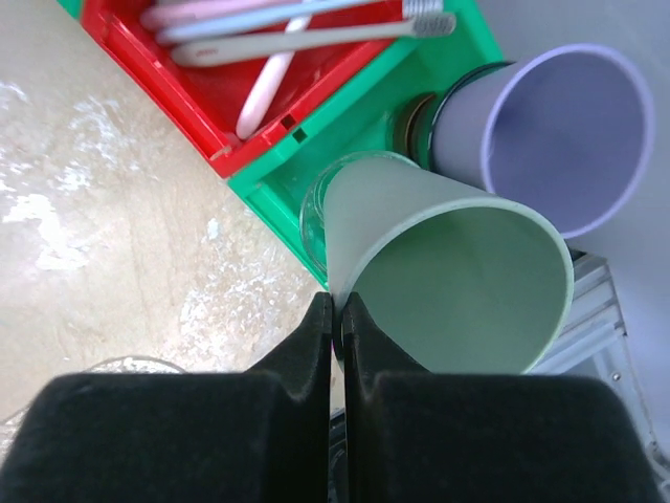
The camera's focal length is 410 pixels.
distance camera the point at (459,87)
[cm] Roughly 21.1 cm.
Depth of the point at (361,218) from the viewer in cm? Roughly 15.5 cm.
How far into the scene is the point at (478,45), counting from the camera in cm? Roughly 23.5 cm.
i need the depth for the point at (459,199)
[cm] Roughly 12.3 cm.
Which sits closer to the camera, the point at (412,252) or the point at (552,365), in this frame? The point at (412,252).
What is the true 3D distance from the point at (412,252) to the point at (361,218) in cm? Roughly 7.3 cm.
